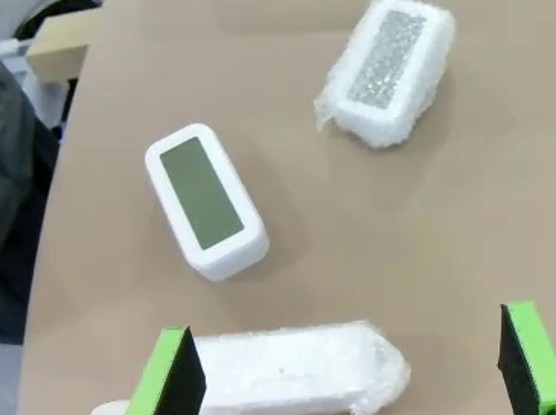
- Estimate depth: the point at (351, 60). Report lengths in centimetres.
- 50.9 centimetres.
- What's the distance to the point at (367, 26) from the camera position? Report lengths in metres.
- 0.516 metres.
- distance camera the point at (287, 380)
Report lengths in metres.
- 0.371 metres.
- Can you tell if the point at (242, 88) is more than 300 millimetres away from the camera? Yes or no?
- Yes.
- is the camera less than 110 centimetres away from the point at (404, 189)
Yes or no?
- Yes.
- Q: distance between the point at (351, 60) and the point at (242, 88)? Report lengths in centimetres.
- 12.9 centimetres.
